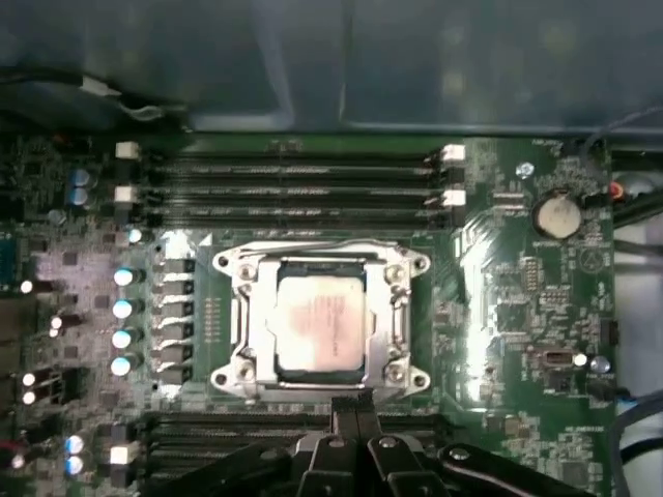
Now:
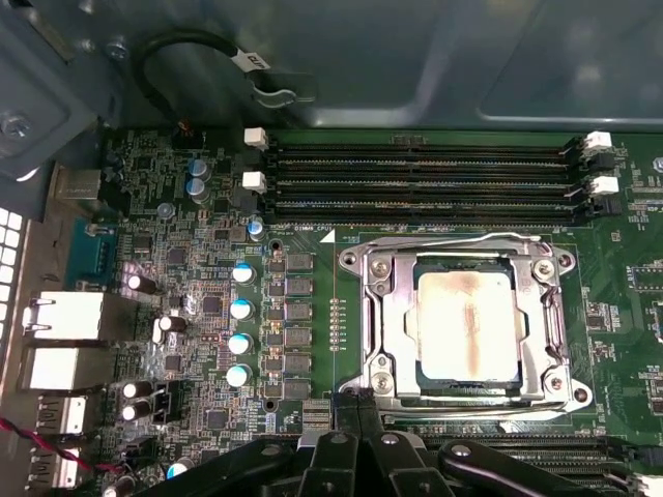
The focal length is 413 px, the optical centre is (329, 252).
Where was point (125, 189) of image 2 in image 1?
[18, 196]
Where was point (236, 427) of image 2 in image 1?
[126, 404]
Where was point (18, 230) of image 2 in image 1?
out of view
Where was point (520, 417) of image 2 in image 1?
hidden
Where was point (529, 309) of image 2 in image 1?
[379, 309]
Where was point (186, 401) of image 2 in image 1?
[84, 384]
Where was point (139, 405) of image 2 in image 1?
[39, 390]
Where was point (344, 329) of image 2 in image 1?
[218, 324]
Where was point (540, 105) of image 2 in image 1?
[402, 116]
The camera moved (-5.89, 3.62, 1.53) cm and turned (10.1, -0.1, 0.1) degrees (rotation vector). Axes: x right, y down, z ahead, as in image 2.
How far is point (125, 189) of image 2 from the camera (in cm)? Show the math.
Same point in image 1: (18, 196)
Lens distortion: small
With the camera's turn undone = (18, 196) rotated by (-10.1, 0.1, -0.1) degrees = (22, 270)
Parallax in x = 22 - 125 = -103 px
Pixels from centre = 22 - 329 = -307 px
Depth = (focal length * move right - pixels from centre * move ahead) / parallax = (413 * (-5.89) - (-307) * 1.53) / (-103) = (-2432.57 - (-469.71)) / (-103) = -1962.86 / (-103) = 19.1 cm
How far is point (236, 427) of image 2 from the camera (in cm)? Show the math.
Same point in image 1: (126, 404)
Lens distortion: small
With the camera's turn undone = (126, 404) rotated by (-10.1, 0.1, -0.1) degrees = (110, 494)
Parallax in x = 110 - 236 = -126 px
Pixels from centre = 110 - 329 = -219 px
Depth = (focal length * move right - pixels from centre * move ahead) / parallax = (413 * (-5.89) - (-219) * 1.53) / (-126) = (-2432.57 - (-335.07)) / (-126) = -2097.5 / (-126) = 16.6 cm
